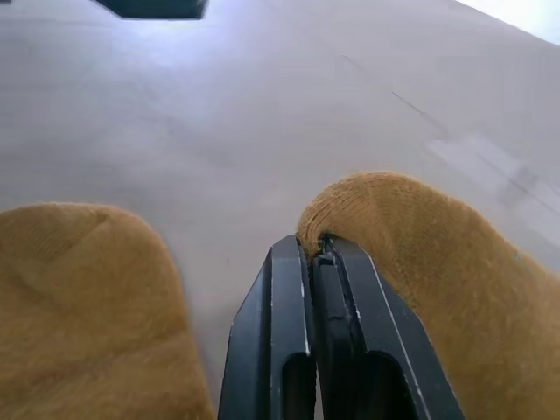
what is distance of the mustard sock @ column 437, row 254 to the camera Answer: 10 centimetres
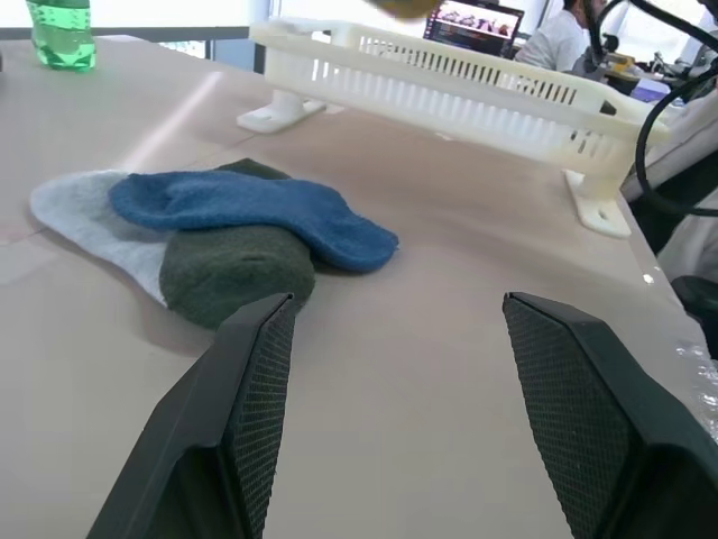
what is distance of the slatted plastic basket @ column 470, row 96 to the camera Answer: 34 centimetres
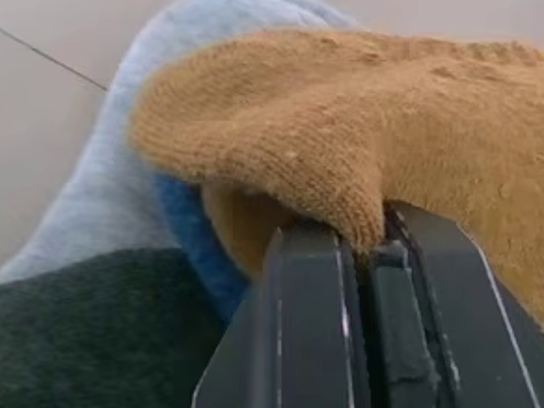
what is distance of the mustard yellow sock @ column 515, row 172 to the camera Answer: 11 centimetres
